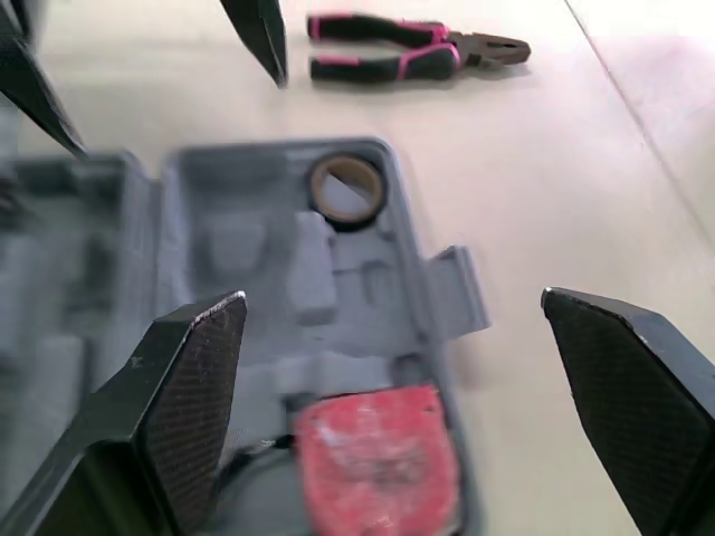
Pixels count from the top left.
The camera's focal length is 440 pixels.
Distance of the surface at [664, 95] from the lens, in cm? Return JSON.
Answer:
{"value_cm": 30.9}
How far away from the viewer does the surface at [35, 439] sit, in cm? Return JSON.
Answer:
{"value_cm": 16.1}
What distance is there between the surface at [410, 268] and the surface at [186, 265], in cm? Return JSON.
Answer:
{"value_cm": 10.7}
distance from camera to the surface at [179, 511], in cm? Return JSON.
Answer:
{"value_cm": 6.4}
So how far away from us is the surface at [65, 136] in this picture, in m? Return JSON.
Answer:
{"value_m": 0.138}
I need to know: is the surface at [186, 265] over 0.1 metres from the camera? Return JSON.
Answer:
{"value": true}
